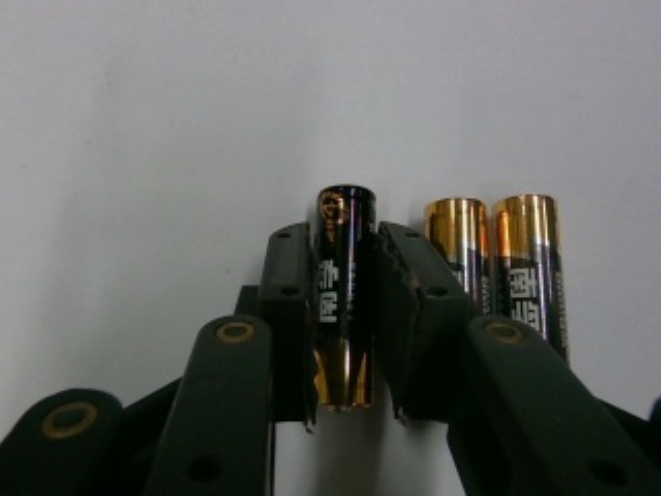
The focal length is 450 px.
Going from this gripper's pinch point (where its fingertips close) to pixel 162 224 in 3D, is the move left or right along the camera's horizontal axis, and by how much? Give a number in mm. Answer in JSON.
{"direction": "left", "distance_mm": 46}

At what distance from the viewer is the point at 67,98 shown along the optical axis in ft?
0.403

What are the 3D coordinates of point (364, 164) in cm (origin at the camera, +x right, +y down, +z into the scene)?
(0.9, -2.2, 12.0)

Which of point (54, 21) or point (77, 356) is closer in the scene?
point (77, 356)

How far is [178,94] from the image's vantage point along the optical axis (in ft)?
0.408

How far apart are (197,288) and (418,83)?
0.082 meters

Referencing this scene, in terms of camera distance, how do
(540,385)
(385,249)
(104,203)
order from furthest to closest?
(104,203)
(385,249)
(540,385)

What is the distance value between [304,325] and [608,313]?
3.24 inches

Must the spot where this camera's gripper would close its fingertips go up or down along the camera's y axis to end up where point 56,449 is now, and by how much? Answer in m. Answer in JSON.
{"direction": "down", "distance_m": 0.016}

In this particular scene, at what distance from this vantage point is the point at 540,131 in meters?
0.125

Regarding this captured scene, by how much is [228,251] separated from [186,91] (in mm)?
49

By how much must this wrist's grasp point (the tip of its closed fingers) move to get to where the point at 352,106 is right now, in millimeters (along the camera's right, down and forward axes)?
(4, -47, 11)

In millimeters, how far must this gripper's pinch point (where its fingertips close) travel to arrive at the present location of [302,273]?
37

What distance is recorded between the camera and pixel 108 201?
115 millimetres

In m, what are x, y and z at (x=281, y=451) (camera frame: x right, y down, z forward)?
(-0.011, 0.046, 0.101)

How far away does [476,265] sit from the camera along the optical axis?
0.103 m

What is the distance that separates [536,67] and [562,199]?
40 millimetres

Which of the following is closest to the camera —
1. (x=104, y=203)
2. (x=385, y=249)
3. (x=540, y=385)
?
(x=540, y=385)

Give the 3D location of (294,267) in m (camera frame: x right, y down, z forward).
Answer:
(-0.007, 0.003, 0.079)

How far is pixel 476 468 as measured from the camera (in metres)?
0.064

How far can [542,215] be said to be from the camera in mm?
105

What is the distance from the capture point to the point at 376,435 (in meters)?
0.103

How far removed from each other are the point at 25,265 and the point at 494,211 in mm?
118

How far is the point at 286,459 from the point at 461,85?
10.8cm

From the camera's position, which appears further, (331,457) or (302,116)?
(302,116)

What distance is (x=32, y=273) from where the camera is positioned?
0.359 ft
